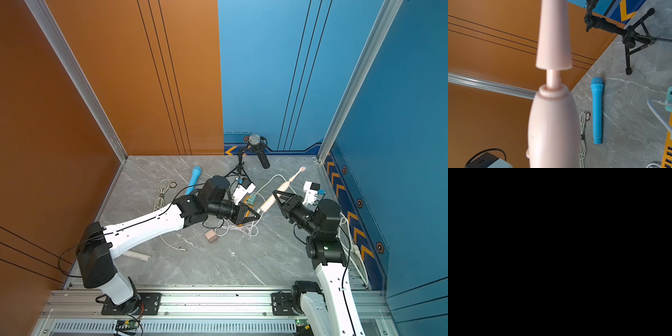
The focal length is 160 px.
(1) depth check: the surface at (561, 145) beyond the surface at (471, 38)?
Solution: no
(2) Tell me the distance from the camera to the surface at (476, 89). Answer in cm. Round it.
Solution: 93
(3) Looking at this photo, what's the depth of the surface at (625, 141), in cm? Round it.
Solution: 43
